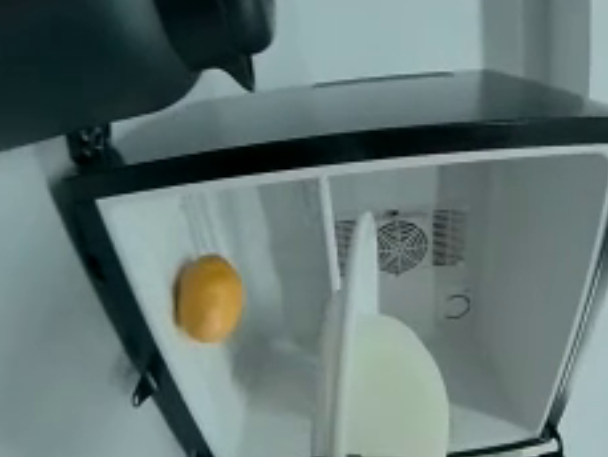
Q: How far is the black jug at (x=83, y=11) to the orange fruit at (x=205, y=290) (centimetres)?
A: approx 27.0 centimetres
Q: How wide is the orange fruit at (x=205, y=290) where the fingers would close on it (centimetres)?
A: I'd put it at 6.6 centimetres.
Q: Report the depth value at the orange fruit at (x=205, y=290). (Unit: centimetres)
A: Approximately 37.9 centimetres.
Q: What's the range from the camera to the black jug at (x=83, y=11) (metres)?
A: About 0.149 metres.
